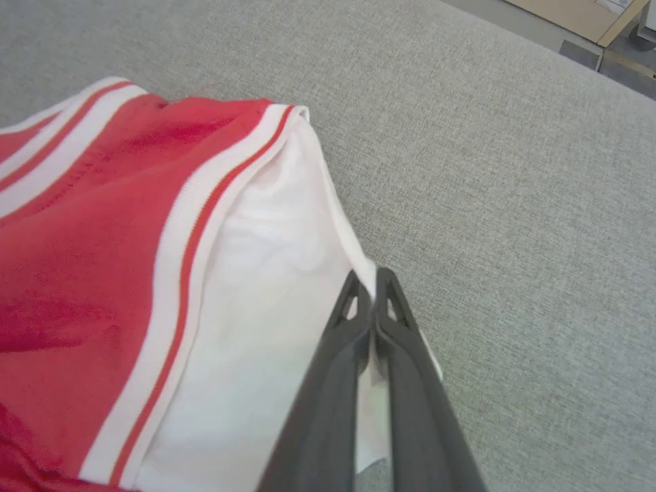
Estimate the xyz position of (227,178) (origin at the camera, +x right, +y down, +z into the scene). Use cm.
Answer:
(-3.7, -2.5, 12.9)

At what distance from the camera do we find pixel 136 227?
4.89 inches

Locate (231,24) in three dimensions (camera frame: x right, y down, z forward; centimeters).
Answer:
(-5.0, -11.5, 17.8)

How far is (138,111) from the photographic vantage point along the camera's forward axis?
0.143m

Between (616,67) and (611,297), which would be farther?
(616,67)

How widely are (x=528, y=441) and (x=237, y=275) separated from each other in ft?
0.422

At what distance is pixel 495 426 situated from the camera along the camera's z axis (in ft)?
0.405

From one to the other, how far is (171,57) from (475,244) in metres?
0.172

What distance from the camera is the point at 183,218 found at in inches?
4.93

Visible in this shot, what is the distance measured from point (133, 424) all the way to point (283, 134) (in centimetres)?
11.8

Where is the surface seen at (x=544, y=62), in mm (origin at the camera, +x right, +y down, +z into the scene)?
(118, -101, 171)

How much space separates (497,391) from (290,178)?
0.117 m

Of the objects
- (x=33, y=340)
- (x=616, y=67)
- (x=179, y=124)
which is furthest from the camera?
(x=616, y=67)

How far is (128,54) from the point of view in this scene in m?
0.174

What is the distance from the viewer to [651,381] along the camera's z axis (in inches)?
4.87

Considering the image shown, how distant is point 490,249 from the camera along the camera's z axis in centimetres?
14.0

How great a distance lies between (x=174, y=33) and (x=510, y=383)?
0.228 meters

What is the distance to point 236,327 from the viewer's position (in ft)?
0.427

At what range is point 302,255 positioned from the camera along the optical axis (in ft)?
0.430

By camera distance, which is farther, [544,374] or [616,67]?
[616,67]

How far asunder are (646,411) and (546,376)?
44mm

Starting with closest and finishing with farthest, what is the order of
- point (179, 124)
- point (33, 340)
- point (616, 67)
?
1. point (33, 340)
2. point (179, 124)
3. point (616, 67)

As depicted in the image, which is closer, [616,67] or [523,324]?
[523,324]
